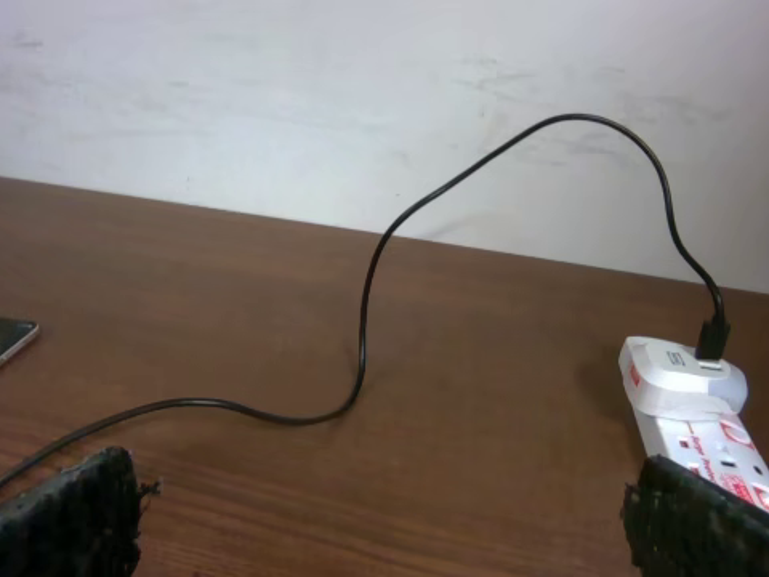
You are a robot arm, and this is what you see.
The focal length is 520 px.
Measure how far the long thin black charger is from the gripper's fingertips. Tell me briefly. approx 12.6 inches
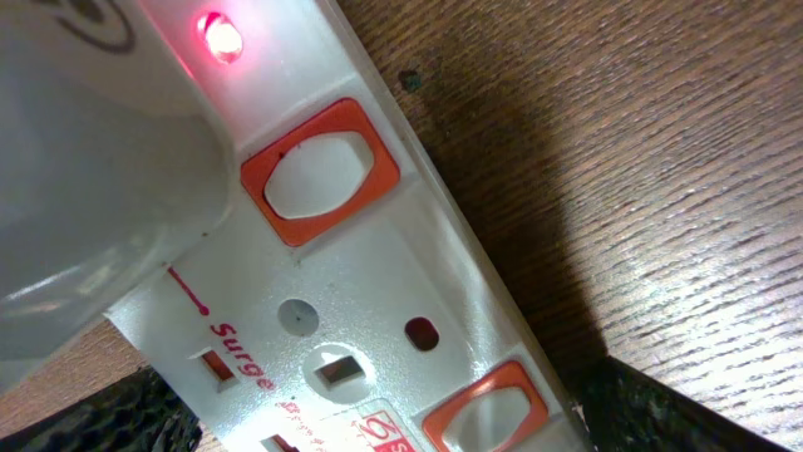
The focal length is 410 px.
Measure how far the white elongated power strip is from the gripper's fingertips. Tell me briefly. approx 1.3 inches
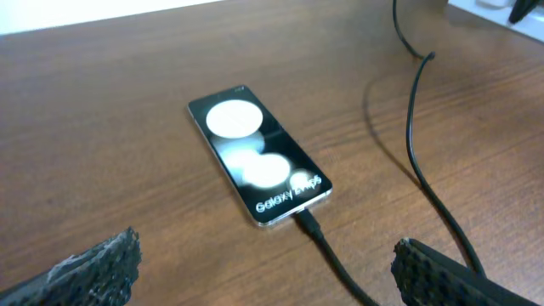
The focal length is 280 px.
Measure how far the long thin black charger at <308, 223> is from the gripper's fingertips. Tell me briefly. approx 4.5 inches
